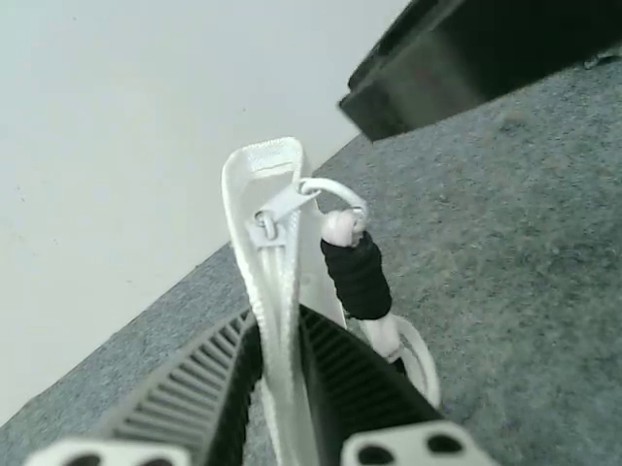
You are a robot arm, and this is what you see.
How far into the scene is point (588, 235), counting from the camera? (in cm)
30.9 centimeters.

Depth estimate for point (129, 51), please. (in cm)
46.6 centimeters.

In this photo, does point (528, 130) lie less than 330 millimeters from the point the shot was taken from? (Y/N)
N.

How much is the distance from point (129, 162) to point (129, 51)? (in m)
0.121 meters.

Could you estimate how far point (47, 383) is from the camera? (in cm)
57.7 centimeters.

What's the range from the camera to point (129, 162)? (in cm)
51.3 centimeters.

